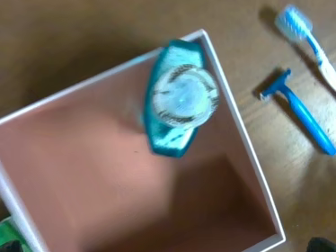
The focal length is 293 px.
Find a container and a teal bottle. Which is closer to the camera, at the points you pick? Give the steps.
Container: at (106, 196), depth: about 32.4 cm
Teal bottle: at (179, 97), depth: about 14.1 cm
Comparison: 14.1 < 32.4
Closer to the camera: teal bottle
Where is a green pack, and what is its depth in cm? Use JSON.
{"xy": [2, 234], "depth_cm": 29.2}
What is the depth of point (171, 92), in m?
0.14
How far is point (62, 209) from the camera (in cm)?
31.9
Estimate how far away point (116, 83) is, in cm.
30.5
